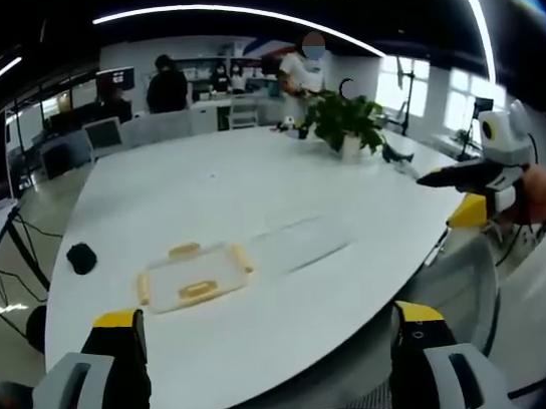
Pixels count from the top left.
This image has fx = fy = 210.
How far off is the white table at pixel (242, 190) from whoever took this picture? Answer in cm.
59.3 centimetres.
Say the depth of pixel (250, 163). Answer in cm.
76.7 centimetres.
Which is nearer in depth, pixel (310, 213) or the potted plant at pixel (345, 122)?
Pixel (310, 213).
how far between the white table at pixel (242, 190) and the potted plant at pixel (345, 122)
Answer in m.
0.513 metres.
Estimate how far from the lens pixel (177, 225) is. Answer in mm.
449 millimetres.
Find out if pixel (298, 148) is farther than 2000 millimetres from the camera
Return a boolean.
False
